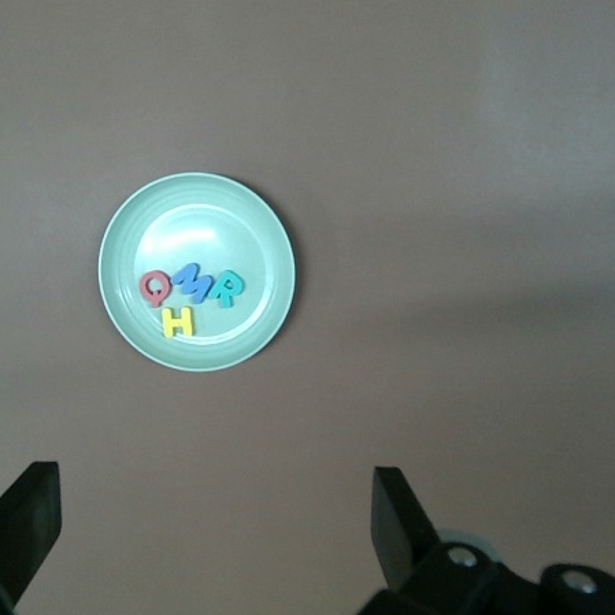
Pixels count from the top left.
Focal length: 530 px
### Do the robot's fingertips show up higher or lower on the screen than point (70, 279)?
Lower

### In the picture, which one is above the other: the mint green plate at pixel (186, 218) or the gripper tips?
The mint green plate at pixel (186, 218)

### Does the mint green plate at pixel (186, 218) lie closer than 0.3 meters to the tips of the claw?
No

